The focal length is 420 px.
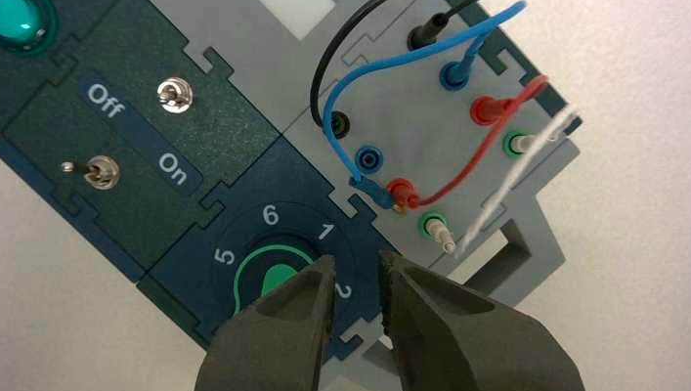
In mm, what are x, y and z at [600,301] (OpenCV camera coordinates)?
(186, 78, 307)

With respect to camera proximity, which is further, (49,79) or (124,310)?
(124,310)

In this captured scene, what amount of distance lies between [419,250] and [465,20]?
0.114m

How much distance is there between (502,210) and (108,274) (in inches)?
10.70

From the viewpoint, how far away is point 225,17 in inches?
7.66

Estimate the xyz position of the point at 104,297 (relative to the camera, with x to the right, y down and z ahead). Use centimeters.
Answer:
(-17.9, 7.6, 30.1)

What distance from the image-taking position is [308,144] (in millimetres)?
203

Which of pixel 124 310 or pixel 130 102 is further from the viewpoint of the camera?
pixel 124 310

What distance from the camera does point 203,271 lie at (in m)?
0.210

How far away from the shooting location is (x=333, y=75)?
7.83 inches

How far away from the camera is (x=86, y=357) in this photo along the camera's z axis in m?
0.308

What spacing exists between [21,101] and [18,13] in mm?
41

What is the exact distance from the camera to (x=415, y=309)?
0.324 feet

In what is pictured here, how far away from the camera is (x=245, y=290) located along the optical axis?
191 mm

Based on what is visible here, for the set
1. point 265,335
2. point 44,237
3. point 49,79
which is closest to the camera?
point 265,335

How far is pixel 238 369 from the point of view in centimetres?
7.0

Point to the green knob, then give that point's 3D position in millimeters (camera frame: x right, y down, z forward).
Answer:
(265,277), at (-37, 37, 190)

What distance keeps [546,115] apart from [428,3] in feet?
0.258

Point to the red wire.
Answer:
(488,143)
